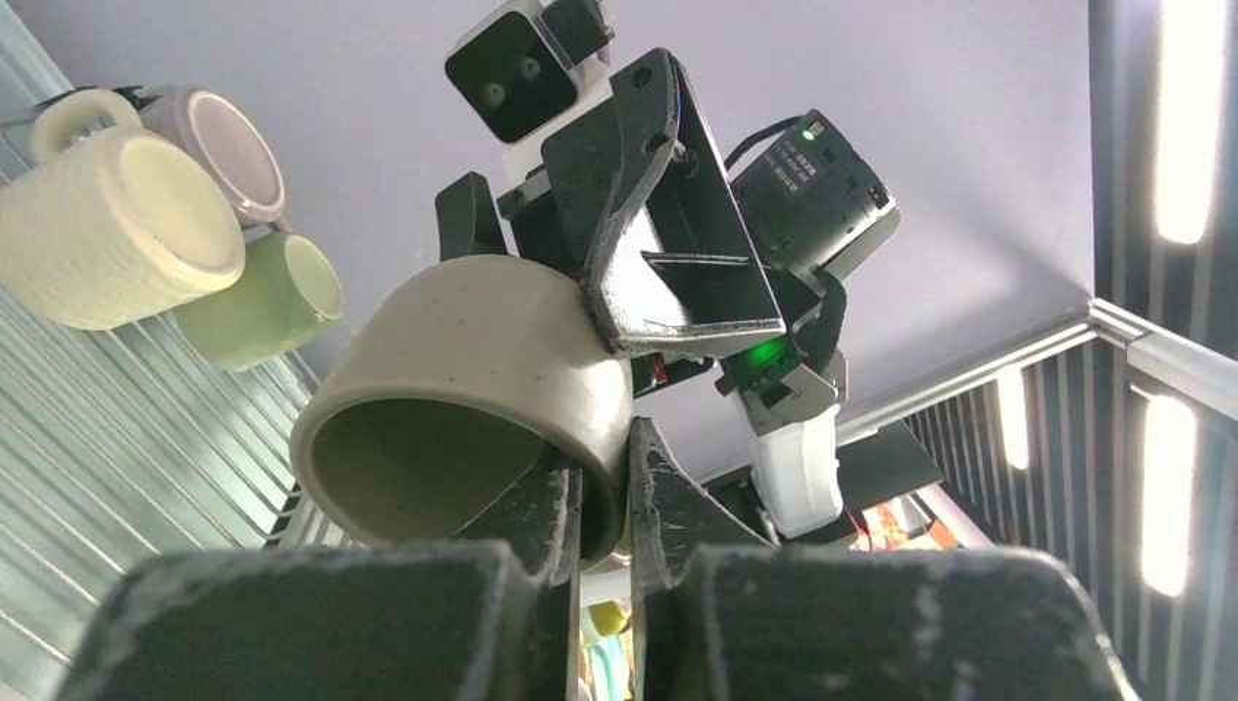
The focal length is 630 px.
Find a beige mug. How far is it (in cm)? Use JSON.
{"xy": [121, 244], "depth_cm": 32.3}
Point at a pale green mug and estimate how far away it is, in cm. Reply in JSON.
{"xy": [276, 310], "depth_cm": 44.9}
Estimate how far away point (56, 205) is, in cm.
32.1
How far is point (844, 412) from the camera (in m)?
0.868
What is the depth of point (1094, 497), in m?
3.035
